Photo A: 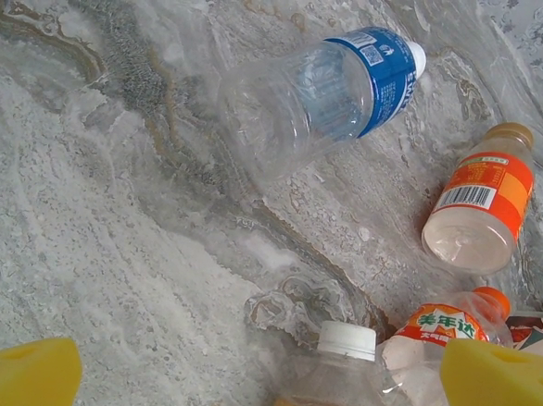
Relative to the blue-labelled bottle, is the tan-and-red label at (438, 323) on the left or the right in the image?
right

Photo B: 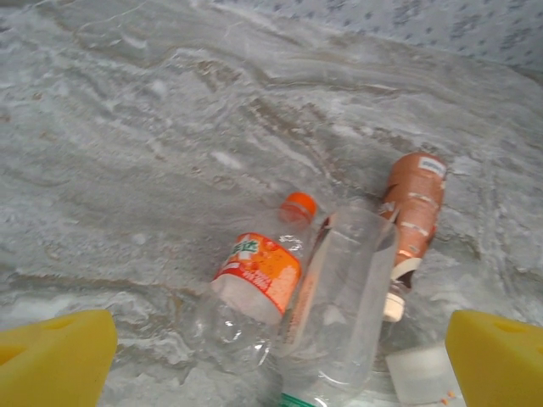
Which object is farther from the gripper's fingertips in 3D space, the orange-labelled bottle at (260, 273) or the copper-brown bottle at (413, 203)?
copper-brown bottle

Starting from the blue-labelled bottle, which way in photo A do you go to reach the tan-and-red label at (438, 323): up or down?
down

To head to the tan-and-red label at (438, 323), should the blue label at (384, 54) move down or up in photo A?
down

